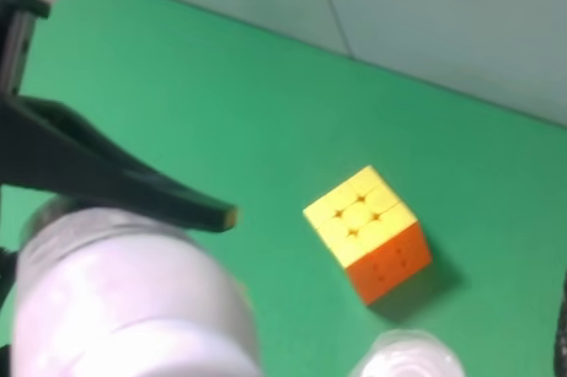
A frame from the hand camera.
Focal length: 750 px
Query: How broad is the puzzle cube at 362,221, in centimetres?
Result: Around 5.1 cm, I'd say.
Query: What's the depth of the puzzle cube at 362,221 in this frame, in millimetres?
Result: The puzzle cube at 362,221 sits about 450 mm away.
